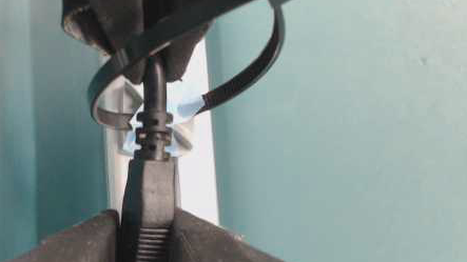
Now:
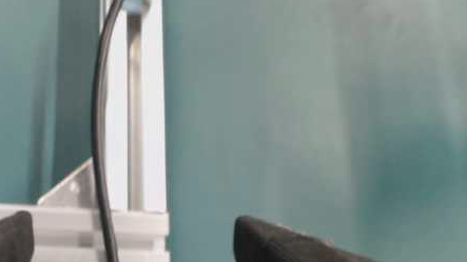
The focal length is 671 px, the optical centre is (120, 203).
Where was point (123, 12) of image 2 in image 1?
hidden
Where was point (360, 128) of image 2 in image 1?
out of view
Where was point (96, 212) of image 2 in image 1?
out of view
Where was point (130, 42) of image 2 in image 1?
hidden
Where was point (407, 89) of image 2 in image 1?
out of view
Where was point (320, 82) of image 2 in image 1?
out of view
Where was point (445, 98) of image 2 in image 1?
out of view
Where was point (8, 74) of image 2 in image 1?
out of view
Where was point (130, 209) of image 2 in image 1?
out of view
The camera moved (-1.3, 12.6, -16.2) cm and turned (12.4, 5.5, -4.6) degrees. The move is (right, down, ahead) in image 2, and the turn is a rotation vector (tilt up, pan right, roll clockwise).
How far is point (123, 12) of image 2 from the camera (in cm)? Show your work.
Match in image 1: hidden, so can't triangulate
Depth by eye ≈ 34.5 cm
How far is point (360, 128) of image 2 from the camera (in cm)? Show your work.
Match in image 1: out of view, so can't triangulate
Depth by eye ≈ 37.8 cm
